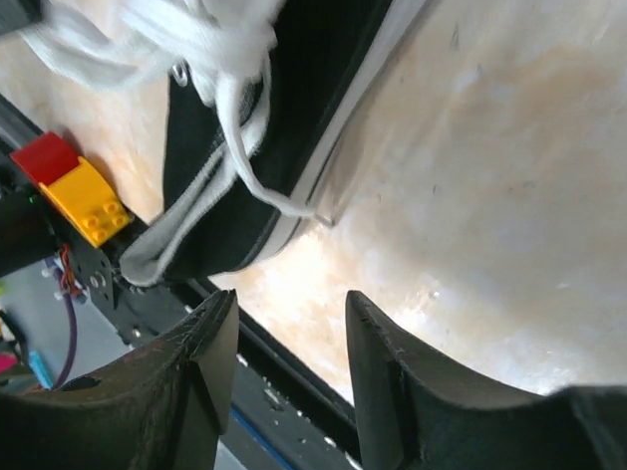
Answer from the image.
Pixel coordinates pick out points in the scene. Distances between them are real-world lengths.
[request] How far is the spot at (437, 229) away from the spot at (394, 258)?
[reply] I get 0.9 inches.
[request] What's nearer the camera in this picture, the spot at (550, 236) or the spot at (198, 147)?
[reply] The spot at (550, 236) is in front.
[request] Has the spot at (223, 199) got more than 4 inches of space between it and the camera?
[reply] Yes.
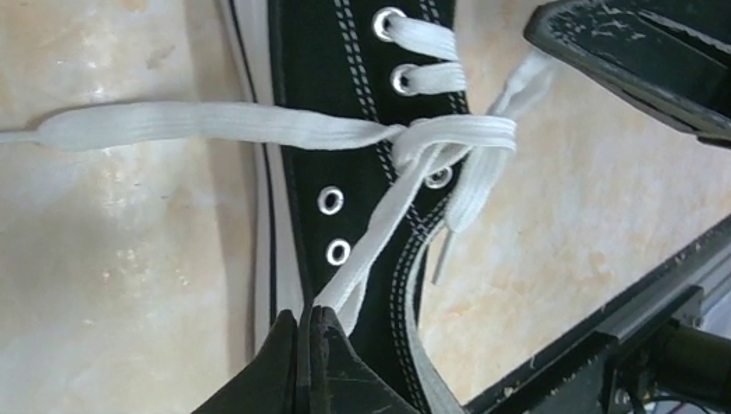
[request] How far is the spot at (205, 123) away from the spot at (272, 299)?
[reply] I get 2.6 inches.
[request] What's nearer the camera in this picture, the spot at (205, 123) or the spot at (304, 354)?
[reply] The spot at (304, 354) is in front.
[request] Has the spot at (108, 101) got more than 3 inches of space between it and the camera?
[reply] Yes.
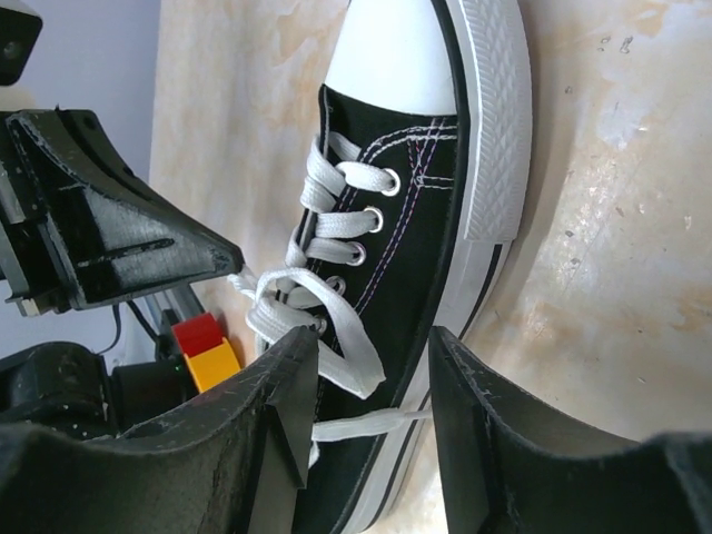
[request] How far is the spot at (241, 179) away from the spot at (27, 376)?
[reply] I get 9.0 inches.
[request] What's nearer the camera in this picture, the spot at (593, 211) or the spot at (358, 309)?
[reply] The spot at (593, 211) is in front.
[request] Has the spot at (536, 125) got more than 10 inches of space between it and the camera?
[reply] No.
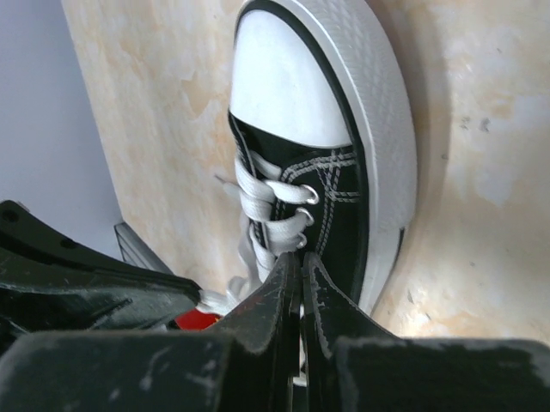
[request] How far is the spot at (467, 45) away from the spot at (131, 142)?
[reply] I get 15.8 inches.
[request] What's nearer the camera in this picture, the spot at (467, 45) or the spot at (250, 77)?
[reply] The spot at (467, 45) is in front.
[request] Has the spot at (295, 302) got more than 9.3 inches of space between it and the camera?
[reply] No.
